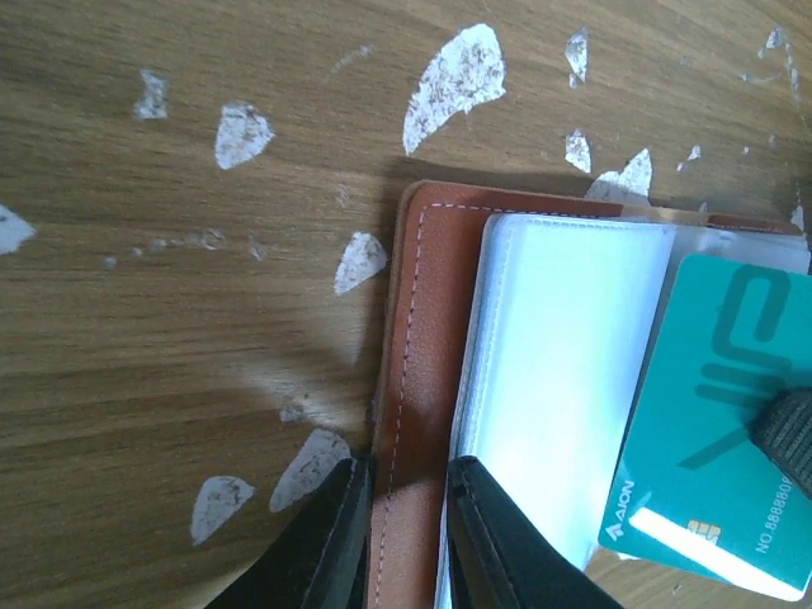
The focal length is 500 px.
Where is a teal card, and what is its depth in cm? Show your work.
Position in the image: (700, 504)
Edges: (699, 573), (785, 273)
Size in the image = sqrt((785 - 699)^2 + (573 - 273)^2) = 312 px
Real size: about 8.2 cm
Distance from the camera = focal length * real size / size in the image = 500 * 8.2 / 312 = 13.1 cm
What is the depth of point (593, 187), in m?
0.113
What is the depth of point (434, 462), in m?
0.099
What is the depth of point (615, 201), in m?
0.119
